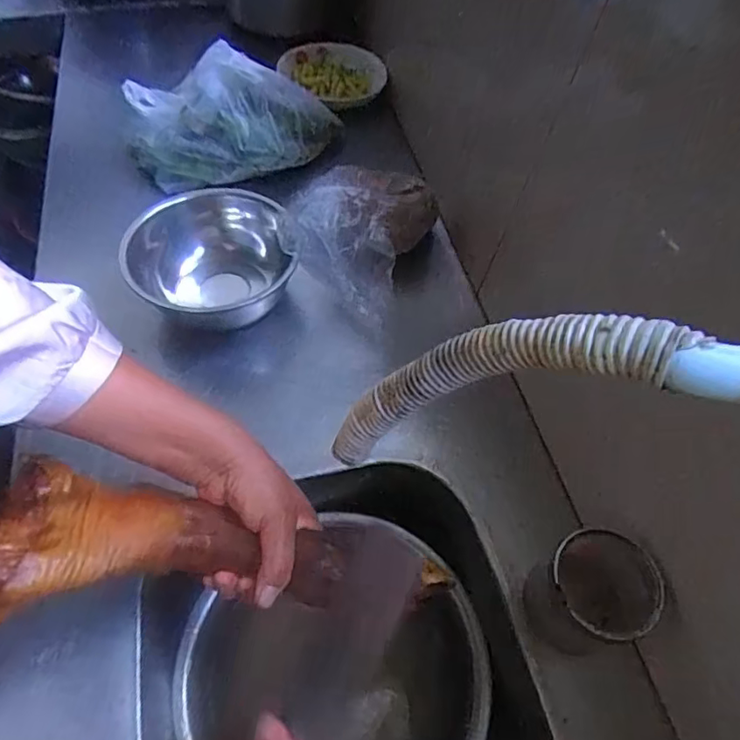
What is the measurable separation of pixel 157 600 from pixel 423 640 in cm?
26.1

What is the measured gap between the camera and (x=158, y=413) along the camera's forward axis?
0.387 metres

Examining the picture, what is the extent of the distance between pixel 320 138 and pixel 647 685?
72.9 cm

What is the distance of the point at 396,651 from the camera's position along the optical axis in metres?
0.547

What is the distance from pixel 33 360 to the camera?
0.334 meters

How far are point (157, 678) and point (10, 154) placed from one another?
119.4 centimetres

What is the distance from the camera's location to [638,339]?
19.0 cm

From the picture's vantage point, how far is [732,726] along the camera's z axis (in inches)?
16.87

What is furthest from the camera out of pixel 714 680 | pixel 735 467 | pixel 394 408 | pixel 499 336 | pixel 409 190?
pixel 409 190

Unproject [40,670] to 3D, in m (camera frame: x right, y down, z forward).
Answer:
(-0.264, 0.241, 0.443)

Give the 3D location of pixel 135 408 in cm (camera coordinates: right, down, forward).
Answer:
(-16.3, 2.6, 38.2)

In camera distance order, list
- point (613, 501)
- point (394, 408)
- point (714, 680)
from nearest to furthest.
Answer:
point (394, 408)
point (714, 680)
point (613, 501)

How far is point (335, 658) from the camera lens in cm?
55.2

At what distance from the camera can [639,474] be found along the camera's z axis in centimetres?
54.2

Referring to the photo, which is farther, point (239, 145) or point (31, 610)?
point (239, 145)

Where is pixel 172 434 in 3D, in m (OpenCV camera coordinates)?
(-0.141, 0.046, 0.393)

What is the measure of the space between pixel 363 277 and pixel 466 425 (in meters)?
0.190

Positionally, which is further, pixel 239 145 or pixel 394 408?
pixel 239 145

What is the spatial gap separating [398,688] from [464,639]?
7.9 cm

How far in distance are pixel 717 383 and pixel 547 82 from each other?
0.669 metres

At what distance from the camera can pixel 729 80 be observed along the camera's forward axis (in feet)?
1.752

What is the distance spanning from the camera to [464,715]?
0.514 meters

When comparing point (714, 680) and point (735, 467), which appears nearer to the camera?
point (714, 680)
